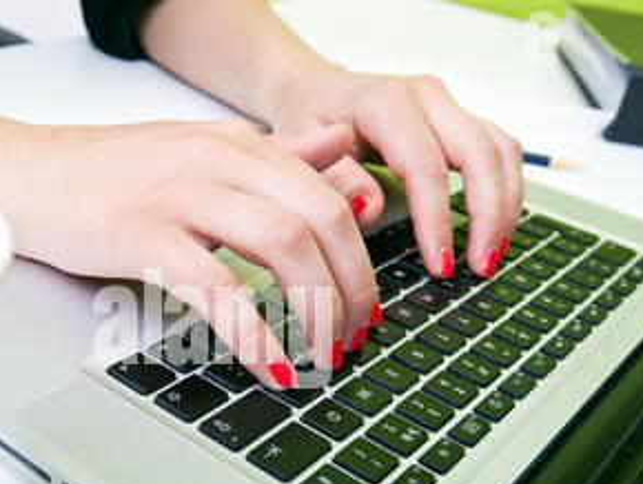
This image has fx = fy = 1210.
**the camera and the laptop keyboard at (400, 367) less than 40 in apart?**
Yes

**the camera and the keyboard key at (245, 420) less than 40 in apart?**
Yes

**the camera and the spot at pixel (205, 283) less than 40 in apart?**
Yes

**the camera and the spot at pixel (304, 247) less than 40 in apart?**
Yes

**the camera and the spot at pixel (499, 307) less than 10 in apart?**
No

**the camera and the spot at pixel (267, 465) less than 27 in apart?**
Yes

